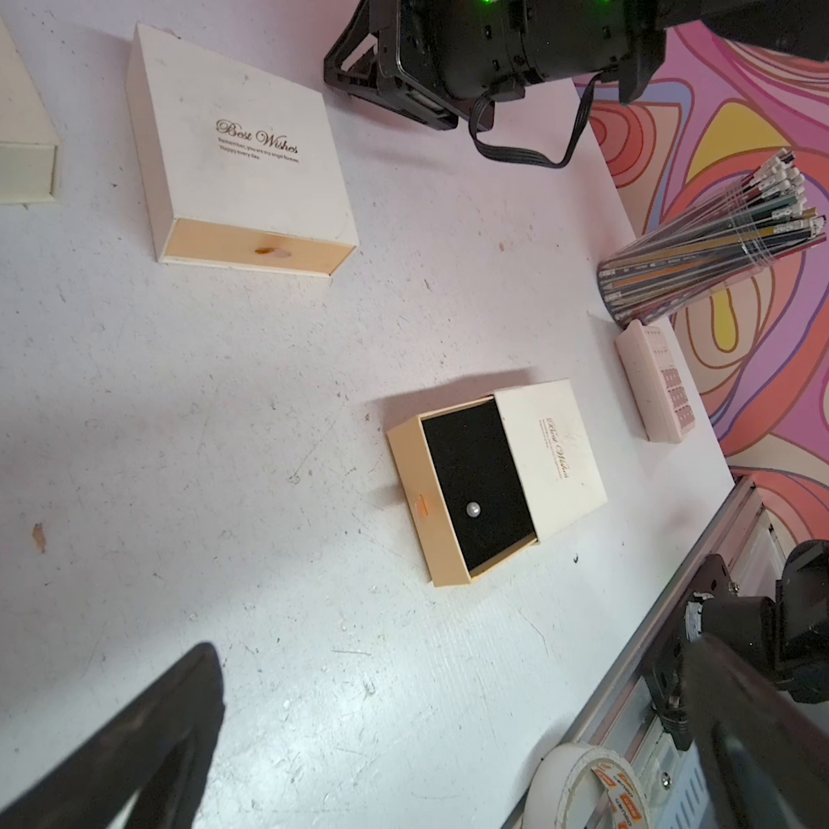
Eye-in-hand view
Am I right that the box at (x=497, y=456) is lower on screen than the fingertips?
No
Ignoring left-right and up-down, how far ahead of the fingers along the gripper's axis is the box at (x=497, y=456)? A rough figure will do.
18 centimetres
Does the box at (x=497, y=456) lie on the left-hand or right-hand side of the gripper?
Right
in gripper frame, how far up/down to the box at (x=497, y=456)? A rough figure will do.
Down by 6 centimetres
